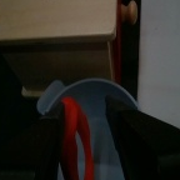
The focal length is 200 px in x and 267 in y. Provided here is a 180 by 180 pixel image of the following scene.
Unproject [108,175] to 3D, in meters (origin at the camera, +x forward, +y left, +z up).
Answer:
(0.239, -0.022, -0.077)

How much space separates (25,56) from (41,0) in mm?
55

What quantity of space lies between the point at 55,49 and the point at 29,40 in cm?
3.0

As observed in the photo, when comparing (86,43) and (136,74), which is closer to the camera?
(86,43)

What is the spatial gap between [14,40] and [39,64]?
42 mm

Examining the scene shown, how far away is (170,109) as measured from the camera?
251mm

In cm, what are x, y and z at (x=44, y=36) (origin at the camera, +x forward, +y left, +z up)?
(20.2, 4.8, 4.2)

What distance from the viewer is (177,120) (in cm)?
24.5

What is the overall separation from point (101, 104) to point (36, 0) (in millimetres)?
125

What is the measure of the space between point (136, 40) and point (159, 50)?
3.6 centimetres

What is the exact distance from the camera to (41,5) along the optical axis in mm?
220

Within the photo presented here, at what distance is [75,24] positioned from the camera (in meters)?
0.200

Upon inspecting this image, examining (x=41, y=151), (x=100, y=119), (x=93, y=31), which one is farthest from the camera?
(x=100, y=119)

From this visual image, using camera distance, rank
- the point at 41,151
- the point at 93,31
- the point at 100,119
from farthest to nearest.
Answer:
the point at 100,119 > the point at 93,31 > the point at 41,151

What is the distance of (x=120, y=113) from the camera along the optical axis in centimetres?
11.4

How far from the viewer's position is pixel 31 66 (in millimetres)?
249

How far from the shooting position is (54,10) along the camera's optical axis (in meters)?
0.214

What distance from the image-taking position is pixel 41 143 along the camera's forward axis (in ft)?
0.292

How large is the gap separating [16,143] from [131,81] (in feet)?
0.696

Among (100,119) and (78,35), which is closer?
(78,35)

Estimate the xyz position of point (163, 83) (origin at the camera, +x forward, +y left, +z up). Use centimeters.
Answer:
(26.5, -9.8, 0.7)

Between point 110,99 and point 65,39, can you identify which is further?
point 65,39

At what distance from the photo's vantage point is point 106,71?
0.238m
